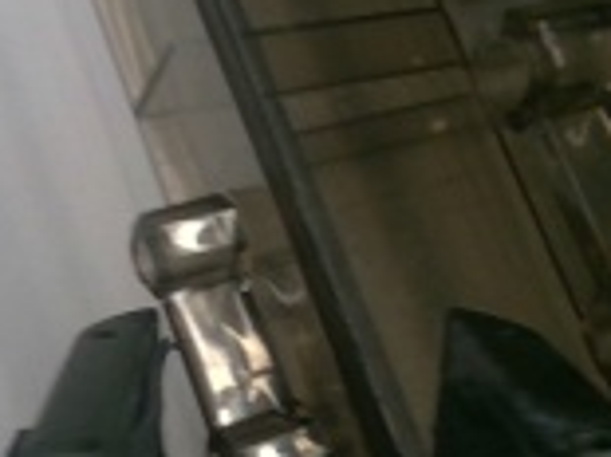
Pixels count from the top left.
Prompt: What's the camera's distance to pixel [471, 451]? [mm] No need to be exact.
Response: The distance between the lens and pixel [471, 451] is 82 mm.

Prompt: Pixel [155, 124] is how far from the camera? [mm] No need to be exact.
Response: From the viewpoint of this photo, pixel [155, 124] is 161 mm away.

Prompt: How much further from the camera does pixel [72, 53] appear to be than pixel [151, 226]? [mm] No need to be exact.
Response: The distance from the camera to pixel [72, 53] exceeds that to pixel [151, 226] by 80 mm.

Prompt: Pixel [597, 175] is how far from the camera? [mm] No need to be exact.
Response: Relative to the camera, pixel [597, 175] sits at a depth of 81 mm.

